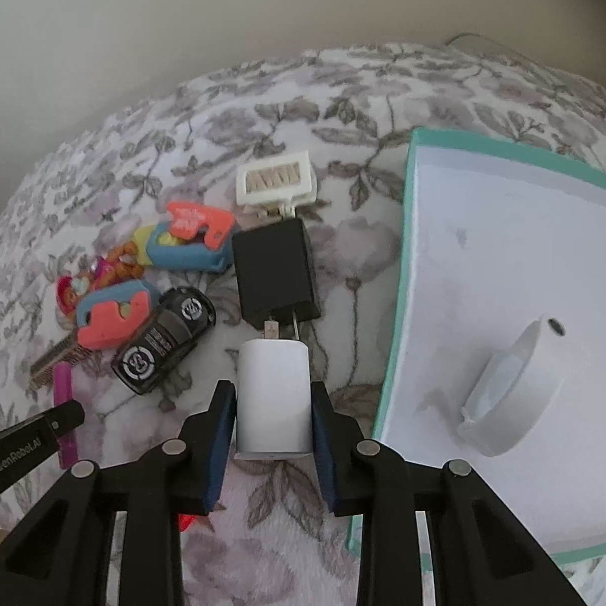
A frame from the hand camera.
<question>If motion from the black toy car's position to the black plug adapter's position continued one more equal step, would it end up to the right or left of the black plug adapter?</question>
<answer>Right</answer>
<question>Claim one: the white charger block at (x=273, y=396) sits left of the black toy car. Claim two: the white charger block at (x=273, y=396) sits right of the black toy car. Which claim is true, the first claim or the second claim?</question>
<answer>The second claim</answer>
